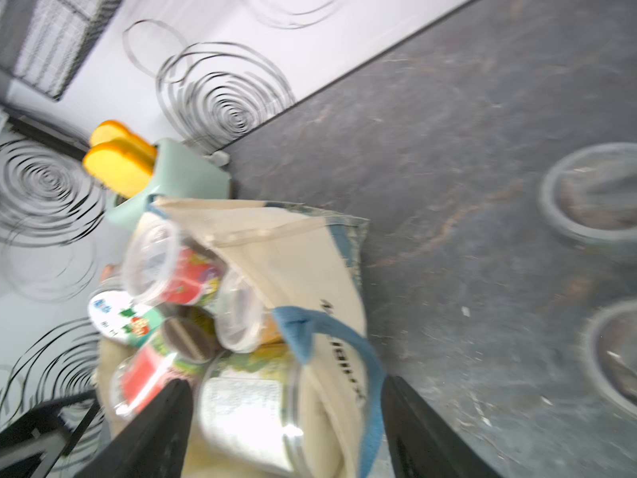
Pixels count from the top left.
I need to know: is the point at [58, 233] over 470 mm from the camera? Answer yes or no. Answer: yes
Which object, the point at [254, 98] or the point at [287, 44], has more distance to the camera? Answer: the point at [254, 98]
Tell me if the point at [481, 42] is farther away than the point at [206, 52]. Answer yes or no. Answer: no
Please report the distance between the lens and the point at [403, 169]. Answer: approx. 373 mm
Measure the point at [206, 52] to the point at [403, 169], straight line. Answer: approx. 418 mm
